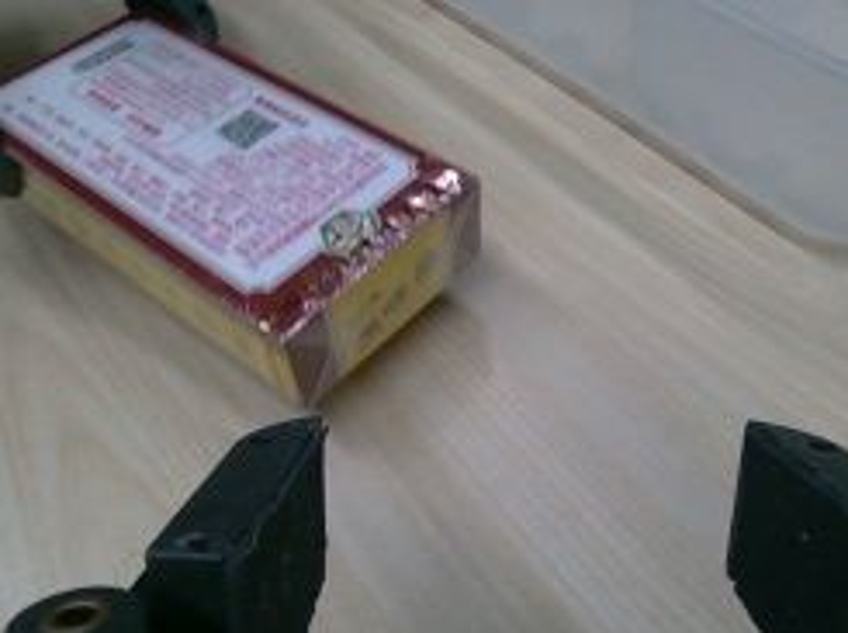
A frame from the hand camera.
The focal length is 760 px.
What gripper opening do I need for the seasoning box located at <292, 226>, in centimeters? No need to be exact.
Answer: 6
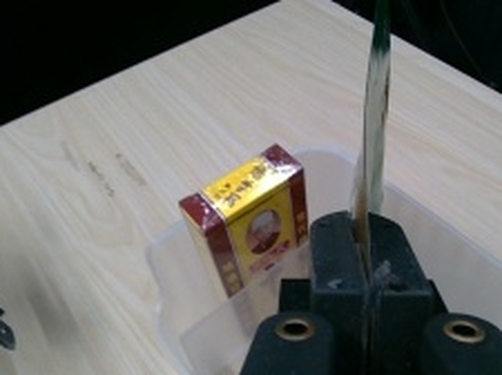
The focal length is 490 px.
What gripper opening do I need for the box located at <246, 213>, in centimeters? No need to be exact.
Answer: 6
